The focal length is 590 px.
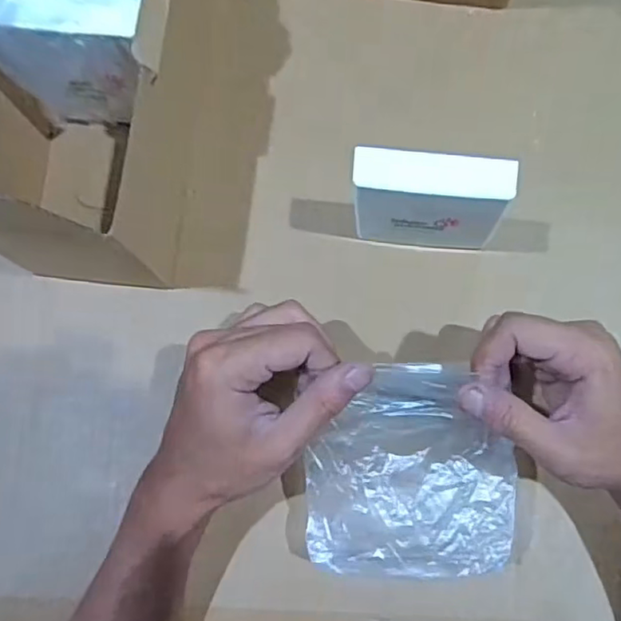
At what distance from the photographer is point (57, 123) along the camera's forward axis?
419 mm

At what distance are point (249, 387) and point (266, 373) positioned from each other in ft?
0.03

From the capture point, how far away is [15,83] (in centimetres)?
37.7

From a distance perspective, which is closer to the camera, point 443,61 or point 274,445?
point 274,445

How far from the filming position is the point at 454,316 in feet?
1.28

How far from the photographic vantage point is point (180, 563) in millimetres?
316

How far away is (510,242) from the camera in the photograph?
39.8cm

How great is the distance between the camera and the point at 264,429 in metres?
0.30

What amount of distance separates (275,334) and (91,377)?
0.563 feet

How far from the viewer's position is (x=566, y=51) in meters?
0.42

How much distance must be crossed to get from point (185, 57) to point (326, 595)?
36.1 centimetres

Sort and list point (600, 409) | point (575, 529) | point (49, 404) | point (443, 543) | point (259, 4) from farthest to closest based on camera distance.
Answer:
point (259, 4) → point (49, 404) → point (575, 529) → point (443, 543) → point (600, 409)

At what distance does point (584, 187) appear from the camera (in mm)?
405

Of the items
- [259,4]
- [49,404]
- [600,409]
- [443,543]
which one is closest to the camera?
[600,409]

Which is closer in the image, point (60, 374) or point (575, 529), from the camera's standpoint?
point (575, 529)

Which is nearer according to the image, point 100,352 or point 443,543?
point 443,543

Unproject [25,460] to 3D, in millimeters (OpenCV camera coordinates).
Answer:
(-182, 100, 396)

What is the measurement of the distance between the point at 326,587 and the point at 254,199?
257mm

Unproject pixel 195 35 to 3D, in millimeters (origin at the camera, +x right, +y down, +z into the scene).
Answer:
(-71, -174, 438)

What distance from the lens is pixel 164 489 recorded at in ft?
1.03

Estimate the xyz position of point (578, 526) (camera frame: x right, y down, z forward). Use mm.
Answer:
(175, 141, 351)

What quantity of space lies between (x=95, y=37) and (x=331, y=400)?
22.4 centimetres

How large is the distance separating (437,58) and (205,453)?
31.2 centimetres
